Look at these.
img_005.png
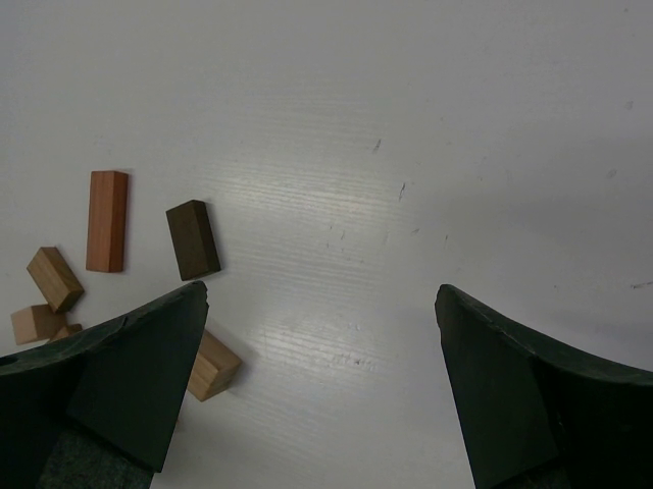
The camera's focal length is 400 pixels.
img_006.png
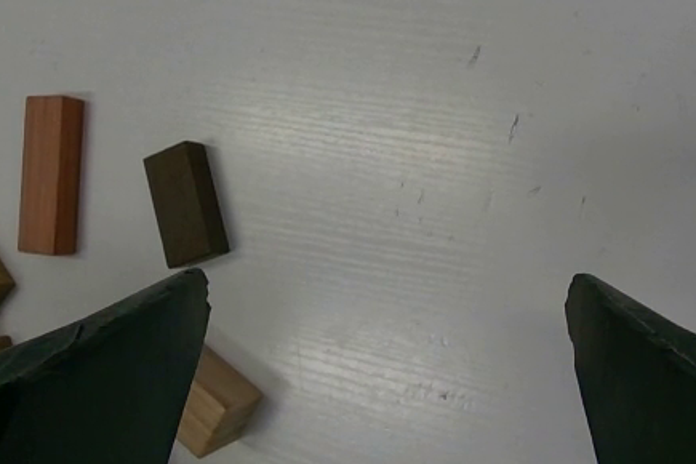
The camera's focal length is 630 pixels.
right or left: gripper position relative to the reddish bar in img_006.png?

right

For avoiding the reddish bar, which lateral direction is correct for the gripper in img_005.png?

right

